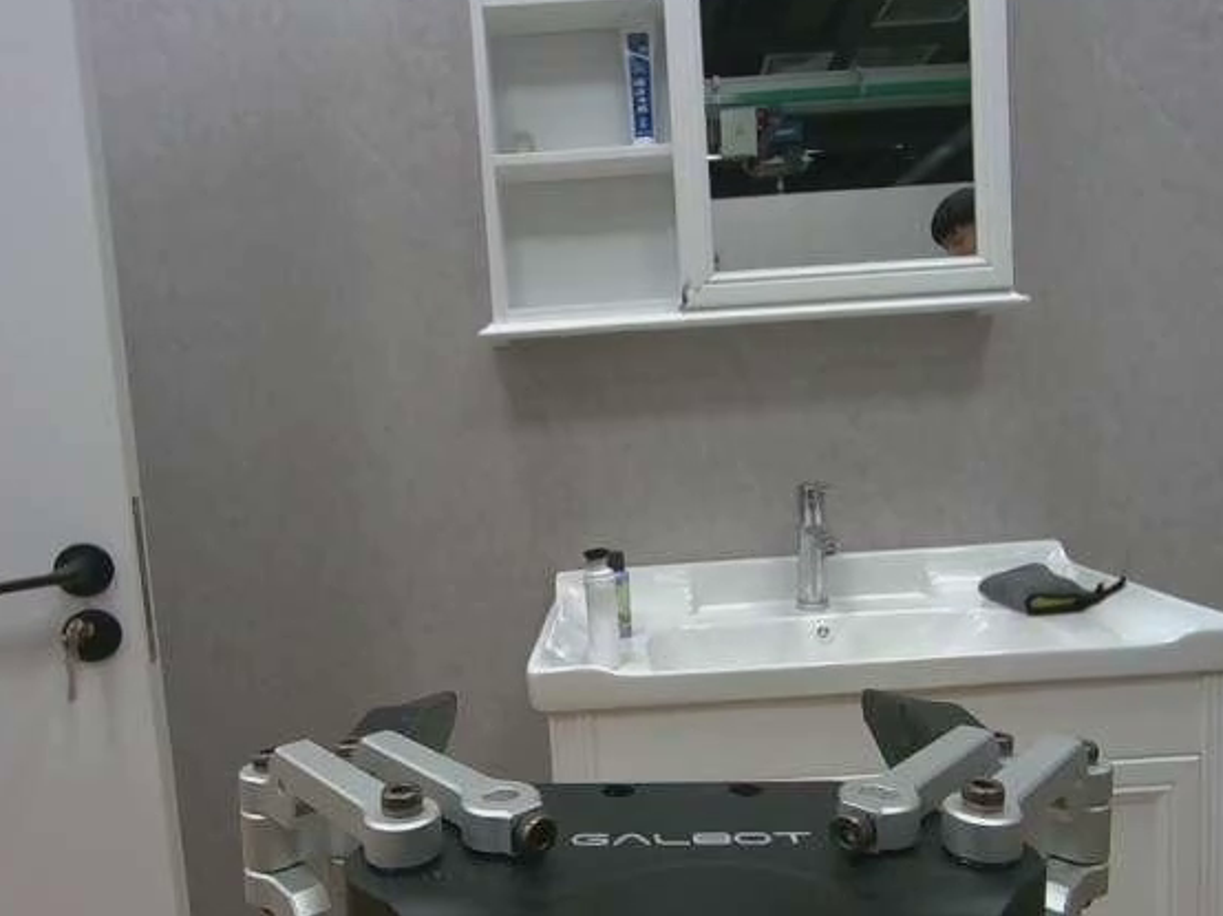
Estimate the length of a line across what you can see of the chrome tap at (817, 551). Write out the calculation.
Real size ≈ 19.2 cm
Opposite edges: (817, 484), (817, 610)
Apparent size = 610 − 484 = 126 px
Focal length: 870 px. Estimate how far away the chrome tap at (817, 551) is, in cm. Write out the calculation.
Depth = focal length × real size ÷ apparent size = 870 × 19.2 ÷ 126 = 132.6 cm
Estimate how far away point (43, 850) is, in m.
0.837
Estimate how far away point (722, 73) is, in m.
1.217
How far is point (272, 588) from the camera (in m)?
1.381
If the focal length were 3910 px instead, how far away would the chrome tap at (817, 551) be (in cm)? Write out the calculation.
Depth = focal length × real size ÷ apparent size = 3910 × 19.2 ÷ 126 = 595.8 cm
